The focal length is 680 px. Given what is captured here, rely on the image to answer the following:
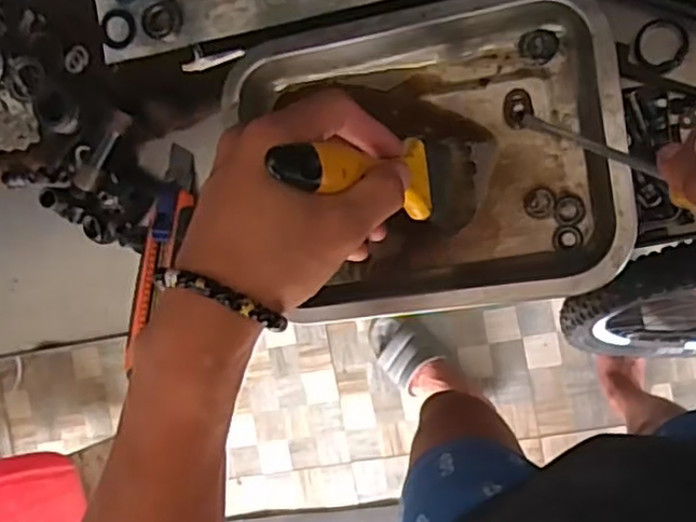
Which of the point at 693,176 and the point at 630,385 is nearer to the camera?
the point at 693,176

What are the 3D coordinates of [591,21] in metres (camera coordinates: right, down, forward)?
(0.142, -0.140, 0.380)

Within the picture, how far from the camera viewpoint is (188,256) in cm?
33.1

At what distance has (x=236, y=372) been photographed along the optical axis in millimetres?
323

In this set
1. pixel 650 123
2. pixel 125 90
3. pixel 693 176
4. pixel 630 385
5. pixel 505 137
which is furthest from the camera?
pixel 630 385

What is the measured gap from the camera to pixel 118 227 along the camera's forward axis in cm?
54.9

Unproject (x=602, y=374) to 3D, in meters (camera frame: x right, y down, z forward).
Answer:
(0.477, 0.213, 1.205)

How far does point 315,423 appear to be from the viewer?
1.508 meters

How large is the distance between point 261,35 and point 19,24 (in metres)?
0.196

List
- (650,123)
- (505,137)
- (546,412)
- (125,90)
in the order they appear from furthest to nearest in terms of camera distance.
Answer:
(546,412) → (125,90) → (505,137) → (650,123)

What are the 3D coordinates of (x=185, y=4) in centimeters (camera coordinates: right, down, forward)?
(-11.2, -18.5, 52.8)

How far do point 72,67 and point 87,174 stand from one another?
82 mm

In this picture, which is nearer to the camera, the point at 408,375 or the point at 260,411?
the point at 408,375

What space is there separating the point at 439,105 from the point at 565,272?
143 mm

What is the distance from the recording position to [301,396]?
4.974 feet

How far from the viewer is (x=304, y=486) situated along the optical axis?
59.66 inches

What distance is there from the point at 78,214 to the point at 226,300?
297 millimetres

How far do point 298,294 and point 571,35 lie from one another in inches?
9.53

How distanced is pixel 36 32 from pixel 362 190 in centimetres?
35.2

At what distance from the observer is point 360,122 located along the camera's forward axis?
0.377 meters

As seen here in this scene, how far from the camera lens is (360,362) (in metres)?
1.447

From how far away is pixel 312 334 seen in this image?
1500 mm

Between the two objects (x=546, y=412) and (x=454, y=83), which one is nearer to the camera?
(x=454, y=83)
